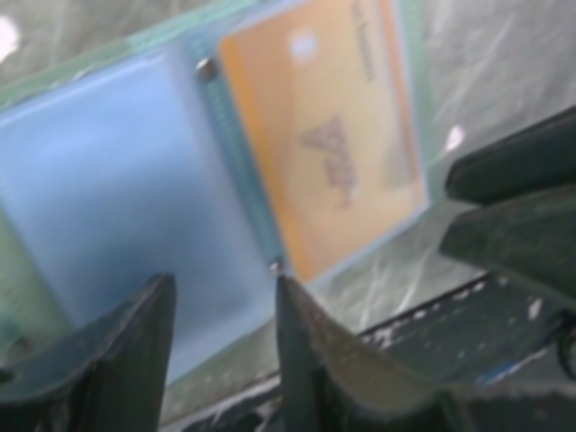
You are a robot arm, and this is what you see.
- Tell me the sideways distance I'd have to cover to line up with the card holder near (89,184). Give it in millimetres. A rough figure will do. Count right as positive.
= -41
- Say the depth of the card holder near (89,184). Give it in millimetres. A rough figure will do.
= 133
